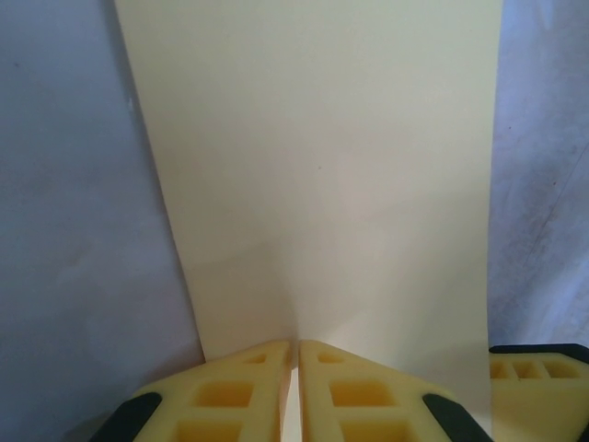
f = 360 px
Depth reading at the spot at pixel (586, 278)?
22.4cm.
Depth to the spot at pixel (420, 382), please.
6.8cm.
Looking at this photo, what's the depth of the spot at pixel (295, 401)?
9.8cm.
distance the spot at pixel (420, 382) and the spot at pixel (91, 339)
6.1cm.
